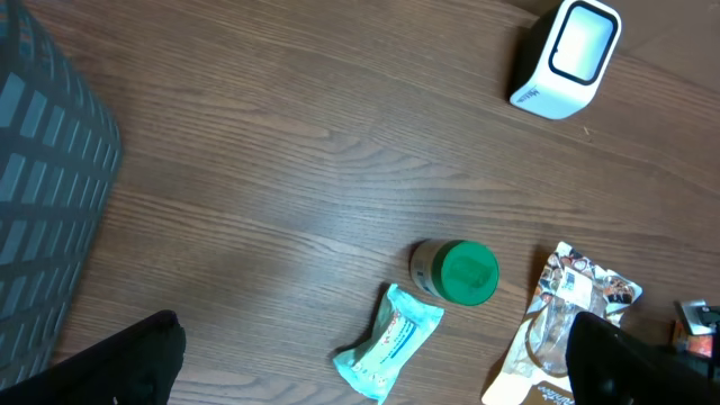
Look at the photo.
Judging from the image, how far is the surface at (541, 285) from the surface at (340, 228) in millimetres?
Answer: ~267 mm
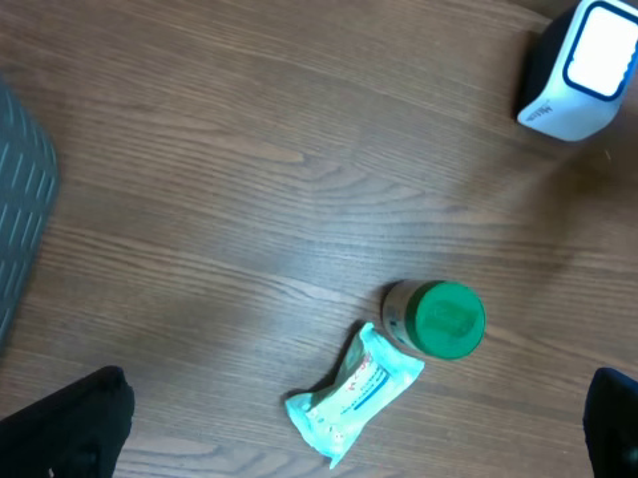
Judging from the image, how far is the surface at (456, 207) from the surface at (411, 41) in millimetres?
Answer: ~188 mm
